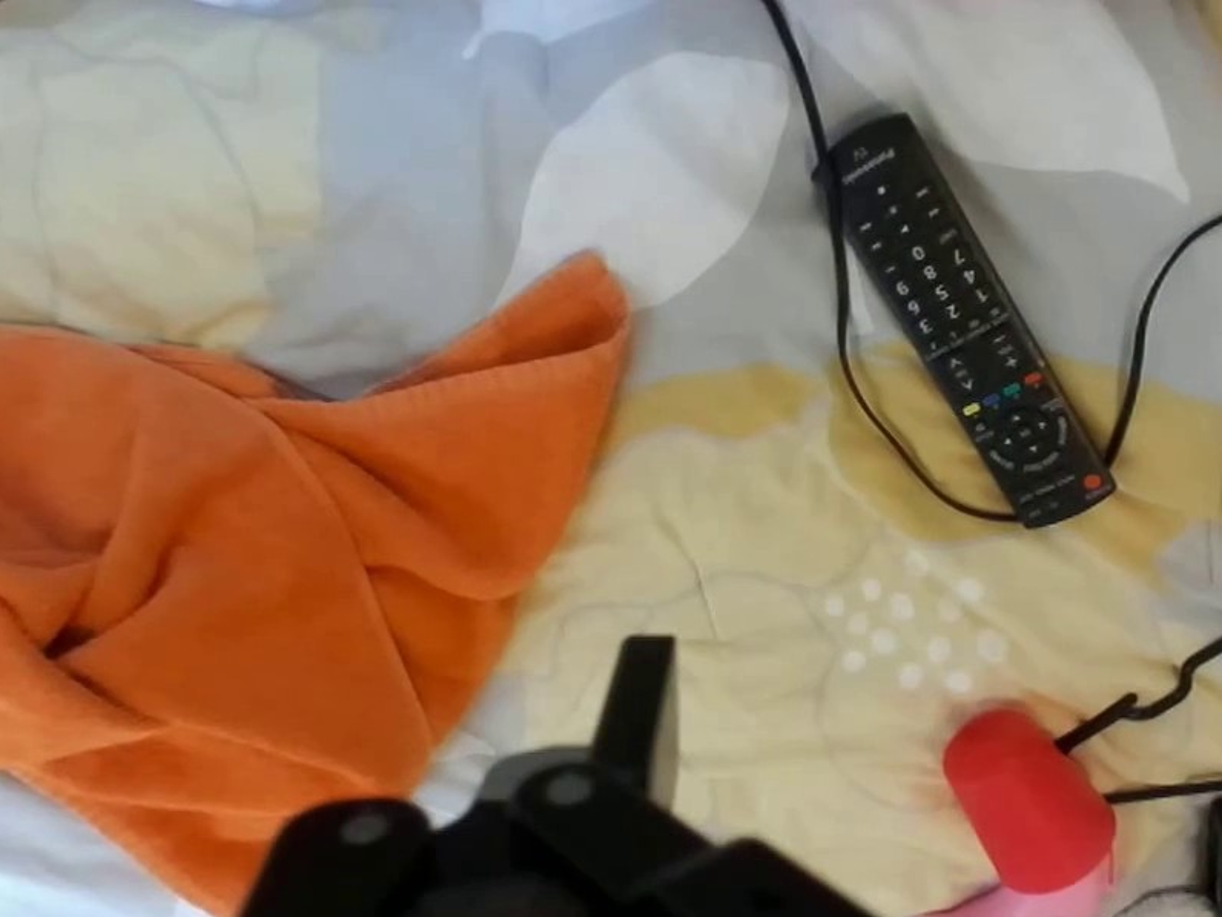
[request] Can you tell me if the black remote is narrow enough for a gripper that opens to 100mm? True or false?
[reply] True.
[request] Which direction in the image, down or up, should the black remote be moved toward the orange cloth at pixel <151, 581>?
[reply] Down.
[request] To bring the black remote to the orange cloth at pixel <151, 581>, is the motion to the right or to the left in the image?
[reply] Left.
